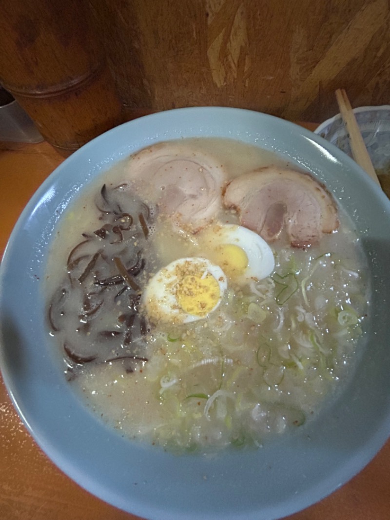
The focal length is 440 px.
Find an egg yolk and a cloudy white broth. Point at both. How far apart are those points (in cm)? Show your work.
Egg yolk: pixel (197, 294), depth: about 27.5 cm
Cloudy white broth: pixel (206, 297), depth: about 27.5 cm
Offset in the image plane: about 0.6 cm
Depth offset = 27.5 - 27.5 = 0.0 cm
Distance = sqrt(offset in the image plane^2 + depth offset^2) = sqrt(0.6^2 + 0.0^2) = 0.6 cm
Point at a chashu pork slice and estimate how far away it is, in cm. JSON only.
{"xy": [282, 205], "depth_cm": 29.7}
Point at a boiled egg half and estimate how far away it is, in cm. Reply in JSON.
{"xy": [185, 291], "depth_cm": 27.5}
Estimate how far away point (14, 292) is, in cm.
27.1
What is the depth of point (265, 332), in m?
0.268
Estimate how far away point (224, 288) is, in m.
0.279
